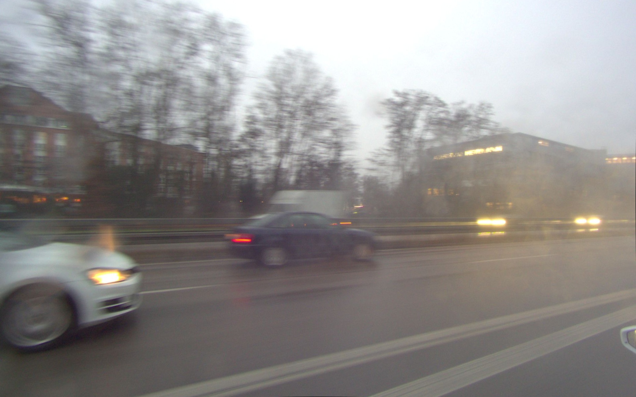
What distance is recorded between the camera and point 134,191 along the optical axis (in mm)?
30527

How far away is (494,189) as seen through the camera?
45.9 metres

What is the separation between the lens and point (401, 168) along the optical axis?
44.0 m

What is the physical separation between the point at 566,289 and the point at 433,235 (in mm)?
10008

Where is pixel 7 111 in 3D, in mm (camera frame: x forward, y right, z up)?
(24531, -23553, 6452)

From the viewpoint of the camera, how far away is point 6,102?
24.3 m

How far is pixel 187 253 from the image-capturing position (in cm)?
713

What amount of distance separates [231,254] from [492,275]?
582 centimetres

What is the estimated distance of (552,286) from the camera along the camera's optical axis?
6.07 meters

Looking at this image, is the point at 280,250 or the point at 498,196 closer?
the point at 280,250

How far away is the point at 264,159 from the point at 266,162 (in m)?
0.35

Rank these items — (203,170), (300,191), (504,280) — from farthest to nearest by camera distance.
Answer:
(203,170) → (300,191) → (504,280)

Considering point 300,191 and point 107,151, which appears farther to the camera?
point 107,151

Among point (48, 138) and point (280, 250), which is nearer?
point (280, 250)

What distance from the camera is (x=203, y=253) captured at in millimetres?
7279

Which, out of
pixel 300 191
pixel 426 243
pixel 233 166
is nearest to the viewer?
pixel 426 243

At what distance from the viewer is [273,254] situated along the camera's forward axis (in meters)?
7.99

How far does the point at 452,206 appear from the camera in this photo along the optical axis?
42.7m

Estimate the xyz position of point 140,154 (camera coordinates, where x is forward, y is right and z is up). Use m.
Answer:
(30.63, -16.93, 4.19)

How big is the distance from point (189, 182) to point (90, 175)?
8.97 m

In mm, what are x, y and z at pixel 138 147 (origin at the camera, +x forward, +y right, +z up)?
(30877, -17250, 4894)

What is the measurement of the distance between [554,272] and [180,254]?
27.5 ft

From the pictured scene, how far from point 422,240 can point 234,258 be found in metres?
9.48
